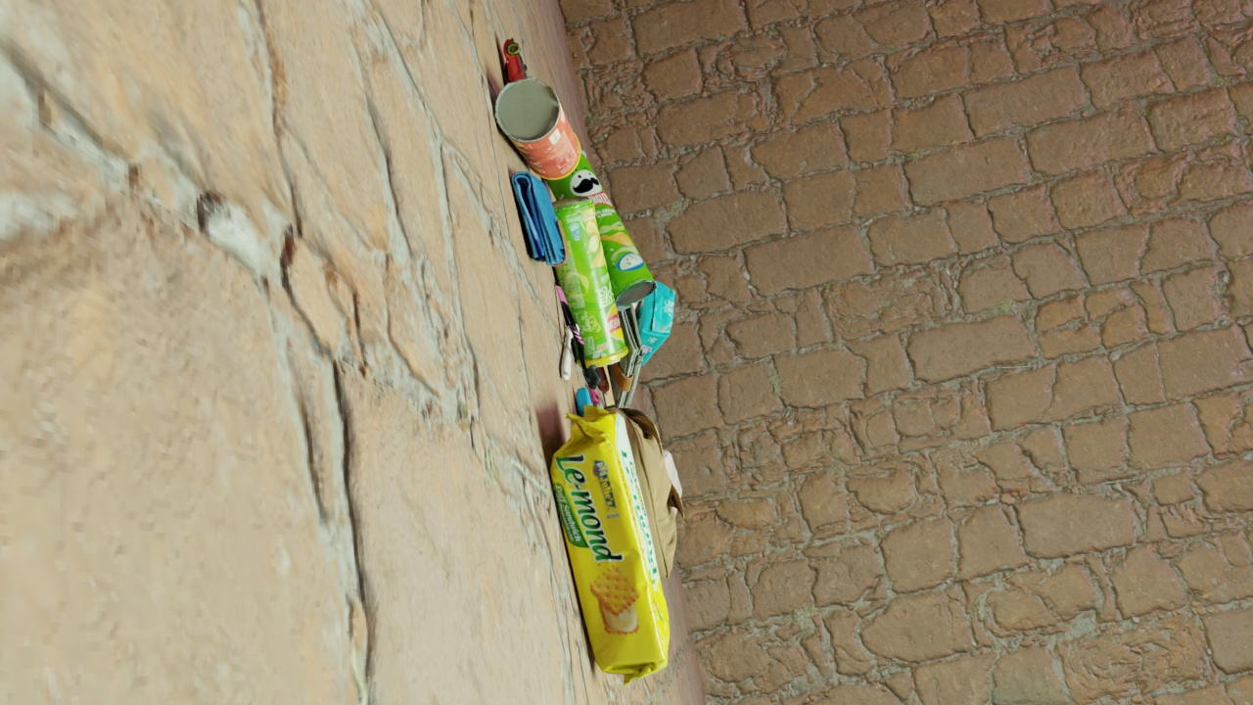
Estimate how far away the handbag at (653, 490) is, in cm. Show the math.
Edges: (612, 406), (668, 576)
True size parallel to the image plane ≈ 20.7 cm
Size in pixels = √((668 - 612)² + (576 - 406)²) = 179 px
Focal length ≈ 900 px
Depth = focal length · true size / size in pixels = 900 · 20.7 / 179 = 104.1 cm
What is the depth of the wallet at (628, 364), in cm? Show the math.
Edges: (638, 301), (622, 408)
True size parallel to the image plane ≈ 15.5 cm
Size in pixels = √((638 - 622)² + (408 - 301)²) = 108 px
Depth = focal length · true size / size in pixels = 900 · 15.5 / 108 = 129.2 cm
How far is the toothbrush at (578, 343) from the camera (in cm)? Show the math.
Edges: (555, 284), (603, 383)
True size parallel to the image plane ≈ 13.4 cm
Size in pixels = √((603 - 555)² + (383 - 284)²) = 110 px
Depth = focal length · true size / size in pixels = 900 · 13.4 / 110 = 109.6 cm
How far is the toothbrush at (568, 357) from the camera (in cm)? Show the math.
Edges: (570, 326), (565, 381)
True size parallel to the image plane ≈ 6.6 cm
Size in pixels = √((570 - 565)² + (381 - 326)²) = 55 px
Depth = focal length · true size / size in pixels = 900 · 6.6 / 55 = 108.0 cm
